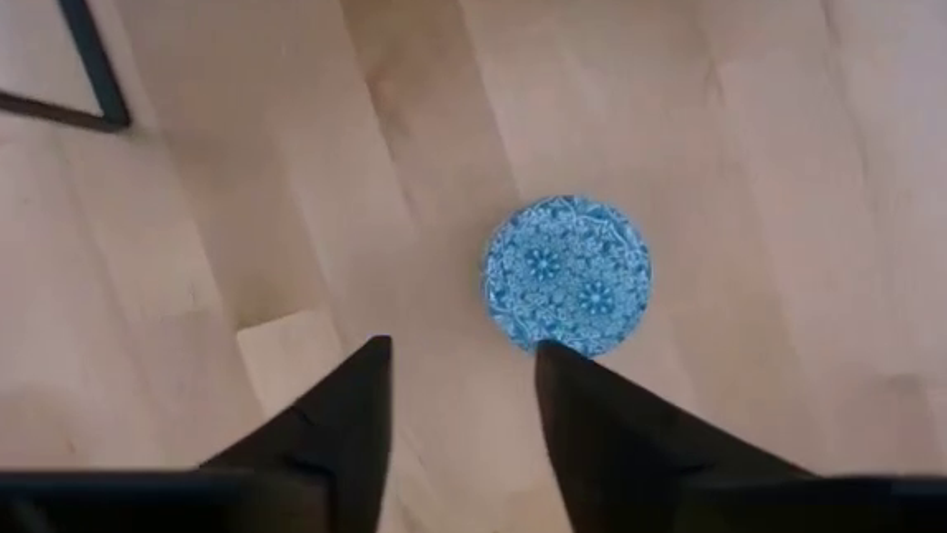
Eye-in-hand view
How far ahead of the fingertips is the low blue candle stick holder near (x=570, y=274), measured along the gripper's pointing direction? 88 mm
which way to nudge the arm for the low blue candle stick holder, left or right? Right
